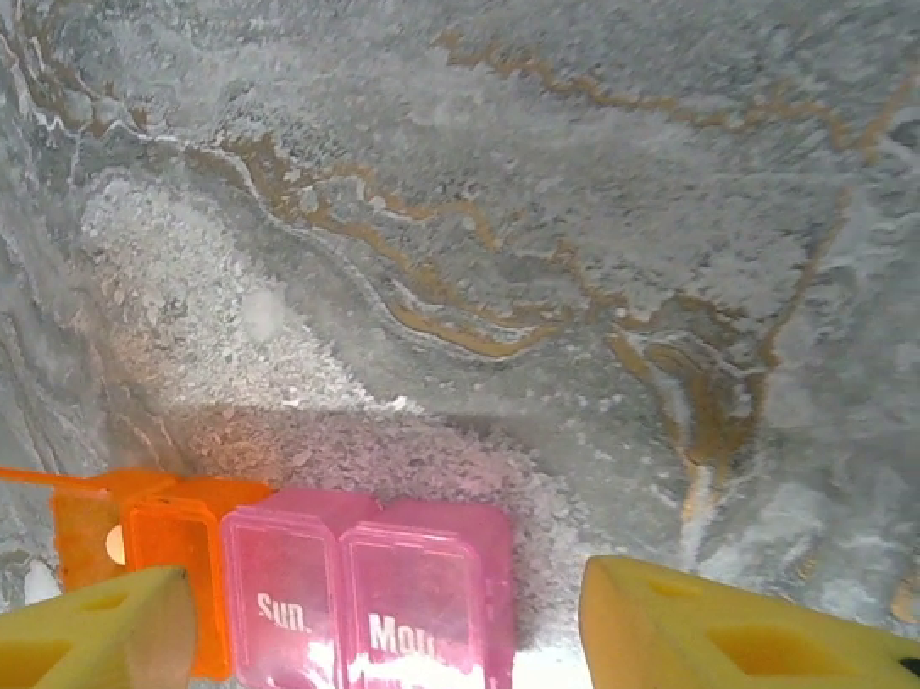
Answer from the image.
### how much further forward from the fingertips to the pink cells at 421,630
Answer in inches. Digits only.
0.6

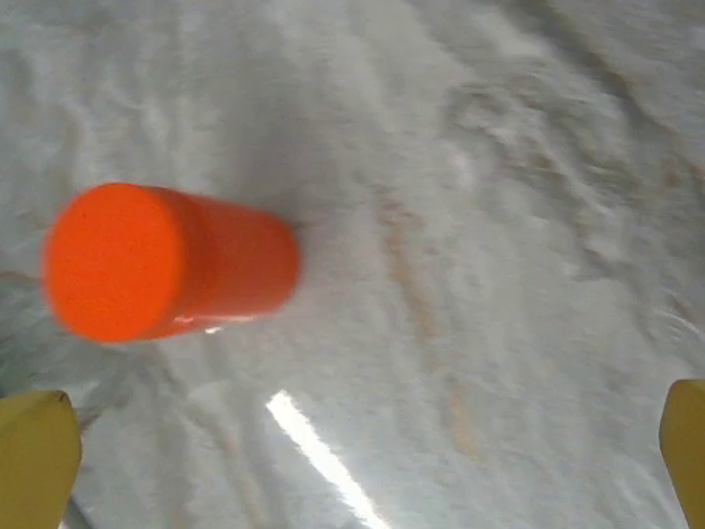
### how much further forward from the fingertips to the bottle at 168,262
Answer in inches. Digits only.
3.5

